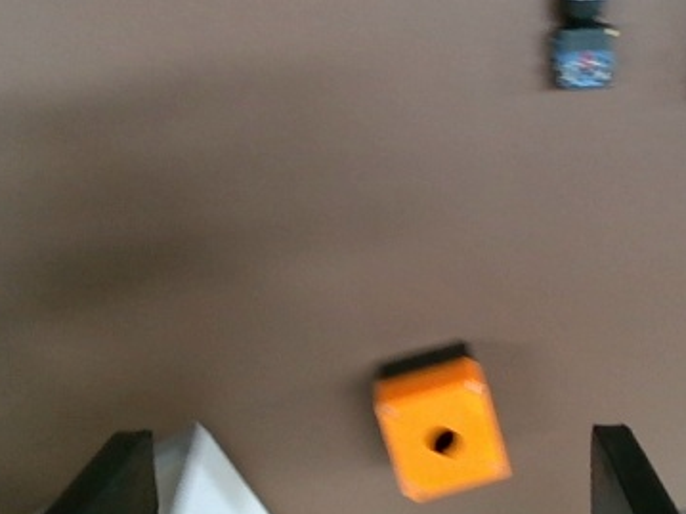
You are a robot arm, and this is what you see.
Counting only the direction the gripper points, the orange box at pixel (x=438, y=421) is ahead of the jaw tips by 32.7 cm.
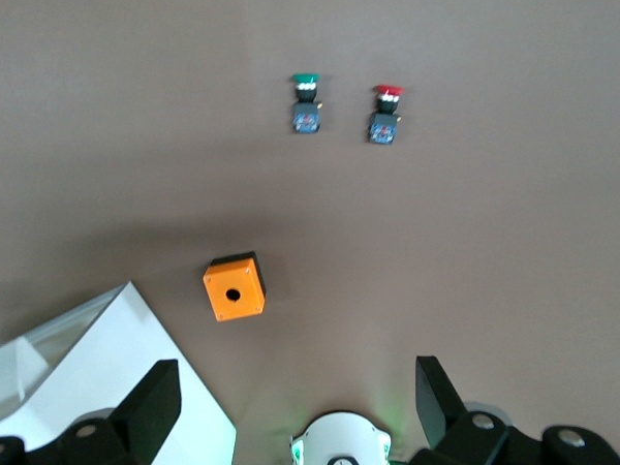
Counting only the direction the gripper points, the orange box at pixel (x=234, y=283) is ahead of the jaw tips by 41.9 cm.
